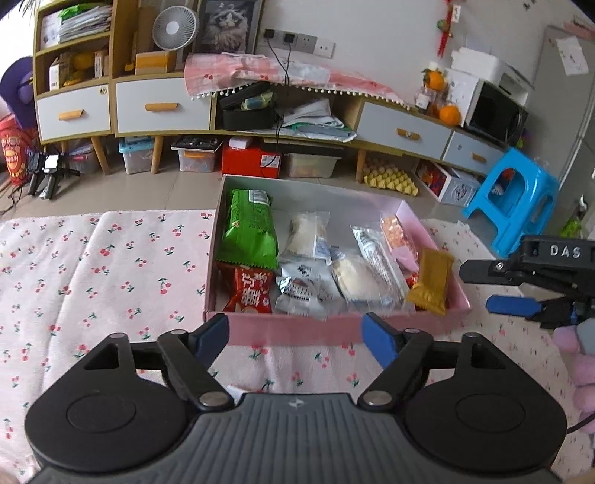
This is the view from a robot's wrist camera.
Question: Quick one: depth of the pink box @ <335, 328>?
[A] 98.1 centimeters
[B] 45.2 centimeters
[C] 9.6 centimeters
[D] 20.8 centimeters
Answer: [D]

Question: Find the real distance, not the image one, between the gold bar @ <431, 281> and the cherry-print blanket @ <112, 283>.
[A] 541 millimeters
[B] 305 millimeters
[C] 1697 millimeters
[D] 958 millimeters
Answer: [B]

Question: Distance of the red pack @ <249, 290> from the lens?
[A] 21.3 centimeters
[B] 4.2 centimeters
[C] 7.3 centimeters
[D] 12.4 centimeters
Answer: [A]

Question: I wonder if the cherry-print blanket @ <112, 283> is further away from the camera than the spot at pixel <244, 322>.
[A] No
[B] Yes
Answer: [B]

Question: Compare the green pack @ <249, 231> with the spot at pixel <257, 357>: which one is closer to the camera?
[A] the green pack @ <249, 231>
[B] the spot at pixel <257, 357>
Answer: [B]

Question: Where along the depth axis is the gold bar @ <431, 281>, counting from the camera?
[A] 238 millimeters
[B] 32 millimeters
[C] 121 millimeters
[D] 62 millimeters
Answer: [A]

